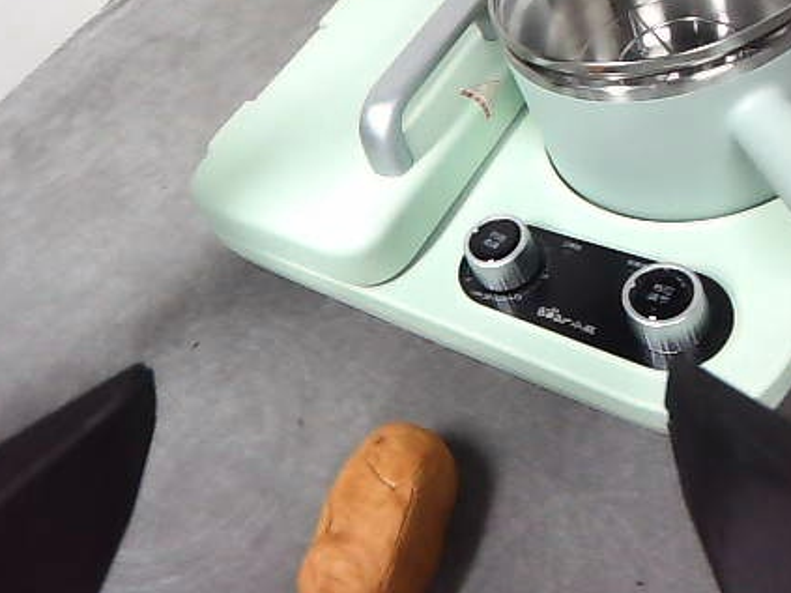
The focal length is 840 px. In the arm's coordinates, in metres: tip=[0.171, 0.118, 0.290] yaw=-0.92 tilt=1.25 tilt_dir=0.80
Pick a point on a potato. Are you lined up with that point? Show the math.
Potato: at (380, 528)
Spot straight below the gripper: below the image
Error right in the image ≈ -0.112 m
Error up in the image ≈ 0.103 m
Image right, in the arm's axes = (cos(yaw), sin(yaw)) = (cos(-0.92), sin(-0.92)) = (0.606, -0.796)
Image up, in the arm's axes = (-sin(yaw), cos(yaw)) = (0.796, 0.606)
Move = error right · image right + error up · image up = -0.112 · (0.606, -0.796) + 0.103 · (0.796, 0.606) = (0.014, 0.152) m
Goal = tip + move = (0.171, 0.118) + (0.014, 0.152) = (0.185, 0.270) m
Length of the move = √(0.014² + 0.152²) = 0.153 m
Lined up (within 0.02 m)? 0.153 ≥ 0.02, so no
